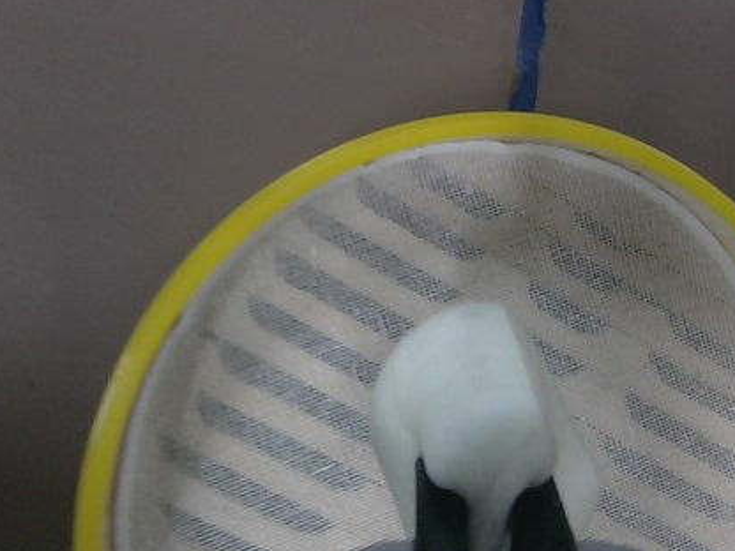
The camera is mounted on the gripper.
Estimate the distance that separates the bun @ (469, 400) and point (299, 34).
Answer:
Approx. 14.3 centimeters.
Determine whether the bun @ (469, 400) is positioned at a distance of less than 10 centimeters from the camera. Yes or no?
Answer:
No.
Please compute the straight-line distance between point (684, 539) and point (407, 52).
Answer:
Approx. 18.0 centimeters.
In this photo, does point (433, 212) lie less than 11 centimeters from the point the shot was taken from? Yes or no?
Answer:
No.
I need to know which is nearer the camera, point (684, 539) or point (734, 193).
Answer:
Point (684, 539).
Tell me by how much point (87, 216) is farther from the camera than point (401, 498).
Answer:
Approx. 7.8 centimeters.
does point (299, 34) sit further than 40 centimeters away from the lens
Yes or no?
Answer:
No.
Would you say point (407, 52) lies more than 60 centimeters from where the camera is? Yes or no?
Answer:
No.
